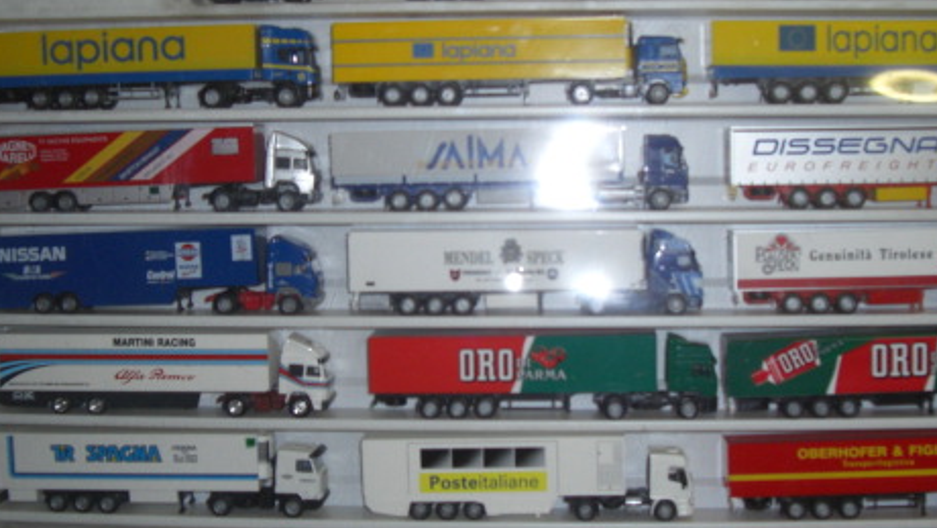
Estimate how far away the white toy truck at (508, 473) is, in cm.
77.4
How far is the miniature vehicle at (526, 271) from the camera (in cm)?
76.7
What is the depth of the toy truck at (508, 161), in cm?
76.8
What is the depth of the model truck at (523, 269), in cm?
76.7
